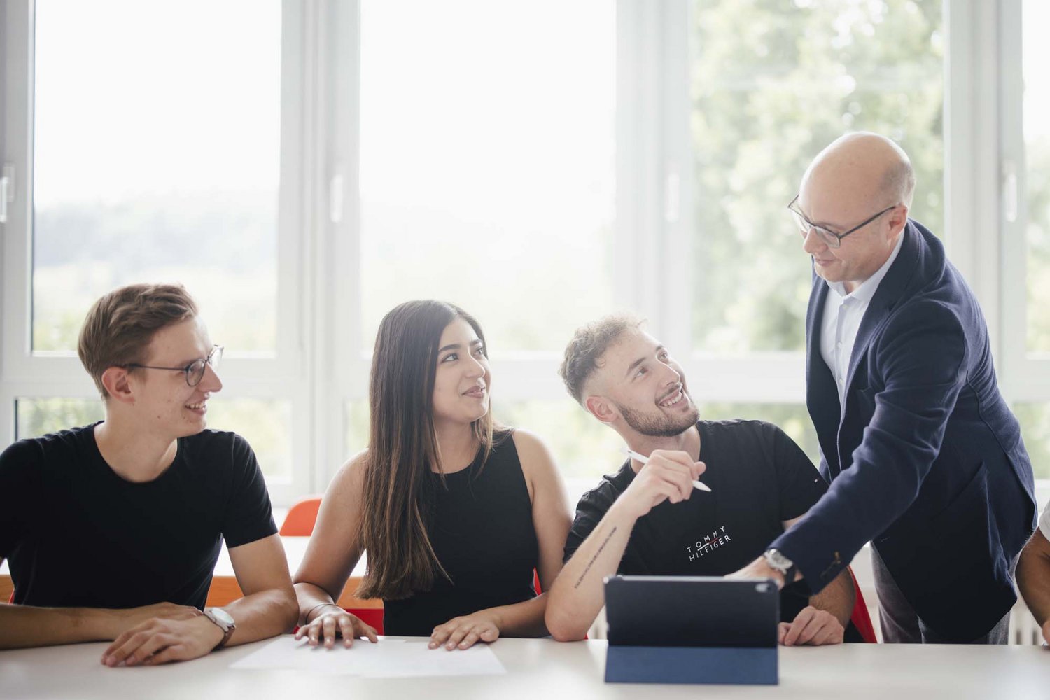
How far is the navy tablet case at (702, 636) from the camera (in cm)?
136.3
